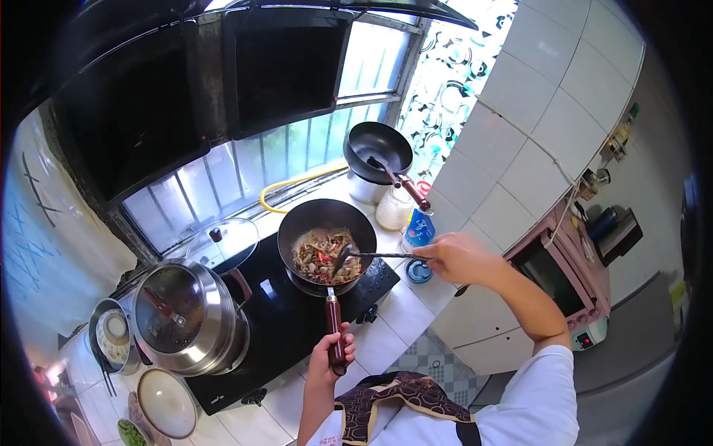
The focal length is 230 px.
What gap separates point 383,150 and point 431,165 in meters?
0.22

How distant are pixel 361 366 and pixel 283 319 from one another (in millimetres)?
722

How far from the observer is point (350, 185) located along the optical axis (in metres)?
0.94

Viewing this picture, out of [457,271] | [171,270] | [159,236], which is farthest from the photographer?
[159,236]

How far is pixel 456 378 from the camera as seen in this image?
109.7 cm

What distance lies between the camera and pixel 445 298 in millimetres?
719

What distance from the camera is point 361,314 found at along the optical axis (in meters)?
0.60

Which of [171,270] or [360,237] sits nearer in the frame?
[171,270]

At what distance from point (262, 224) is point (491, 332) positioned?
3.698ft

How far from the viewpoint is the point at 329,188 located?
91.6 cm

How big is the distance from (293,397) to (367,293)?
0.37 m

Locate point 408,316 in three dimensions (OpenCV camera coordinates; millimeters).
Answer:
(181, 276, 660)

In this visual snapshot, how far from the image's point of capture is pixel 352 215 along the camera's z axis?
65.3 cm

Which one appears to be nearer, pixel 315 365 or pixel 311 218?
pixel 315 365

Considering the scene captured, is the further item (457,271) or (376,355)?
(376,355)

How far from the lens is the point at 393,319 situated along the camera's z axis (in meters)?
0.65

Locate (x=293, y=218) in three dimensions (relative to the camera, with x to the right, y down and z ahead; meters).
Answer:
(-0.155, -0.025, 0.605)

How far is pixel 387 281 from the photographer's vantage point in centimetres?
65.5

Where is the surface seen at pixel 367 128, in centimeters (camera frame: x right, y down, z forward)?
(6.4, -39.4, 84.5)

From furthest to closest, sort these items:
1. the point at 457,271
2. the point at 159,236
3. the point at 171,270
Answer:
1. the point at 159,236
2. the point at 171,270
3. the point at 457,271

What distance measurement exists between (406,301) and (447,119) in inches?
26.46

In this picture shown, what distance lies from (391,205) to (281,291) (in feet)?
2.48

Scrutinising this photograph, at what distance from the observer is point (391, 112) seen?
2.953 feet
